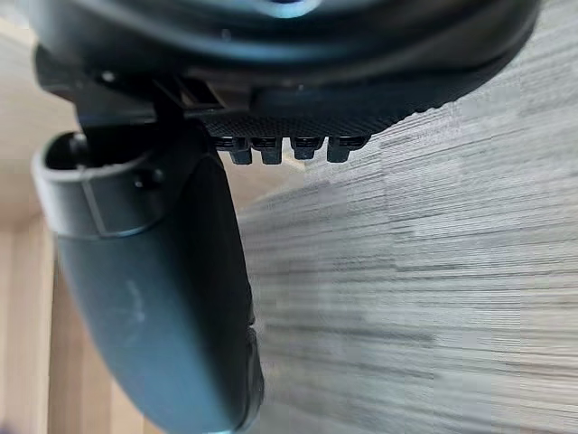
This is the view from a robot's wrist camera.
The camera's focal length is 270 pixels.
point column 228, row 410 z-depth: 76mm
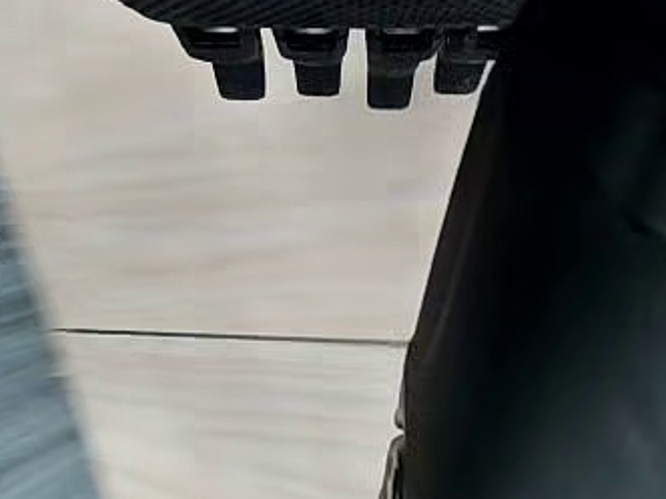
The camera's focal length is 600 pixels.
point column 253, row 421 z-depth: 438mm
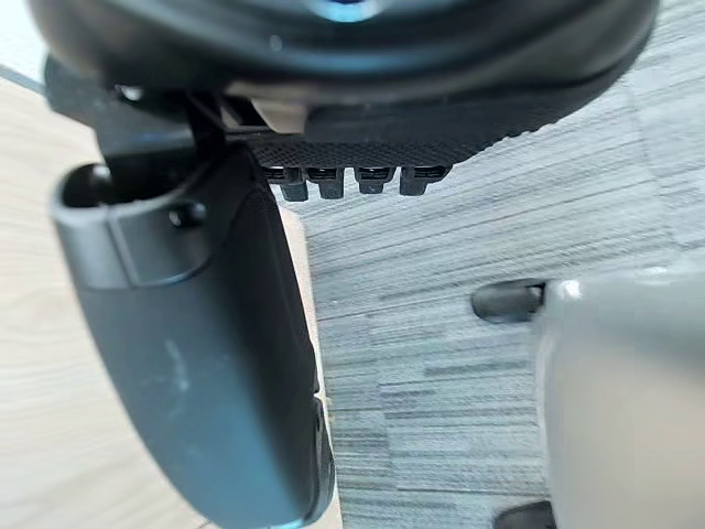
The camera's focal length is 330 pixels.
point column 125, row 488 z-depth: 305mm
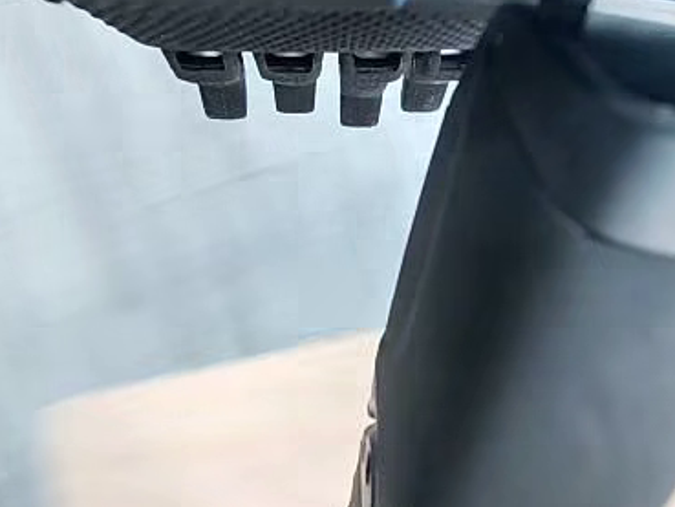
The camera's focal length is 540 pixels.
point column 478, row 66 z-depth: 52mm
